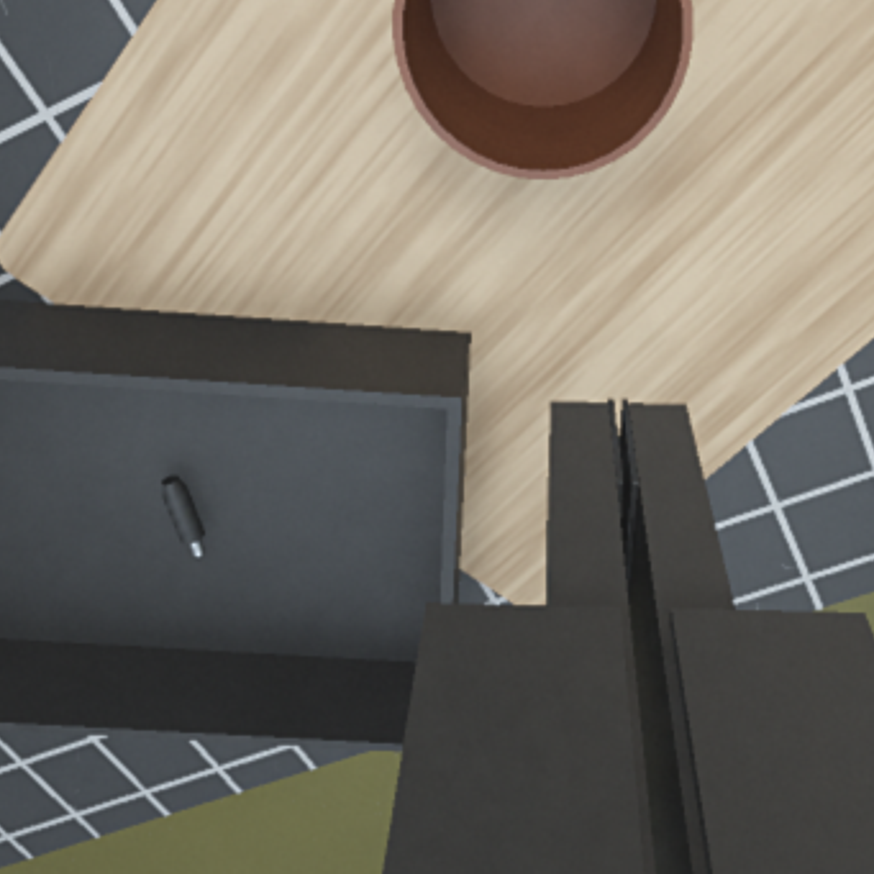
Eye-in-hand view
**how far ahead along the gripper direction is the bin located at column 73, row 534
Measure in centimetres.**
27.4 centimetres.

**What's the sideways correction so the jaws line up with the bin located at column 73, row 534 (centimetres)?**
Left: 24.7 centimetres.

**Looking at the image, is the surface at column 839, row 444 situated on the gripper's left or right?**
Right.

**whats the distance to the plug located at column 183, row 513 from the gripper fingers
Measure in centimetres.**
38.7 centimetres.

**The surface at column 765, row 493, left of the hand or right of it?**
Right.

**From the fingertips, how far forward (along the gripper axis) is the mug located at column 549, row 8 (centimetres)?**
27.1 centimetres.

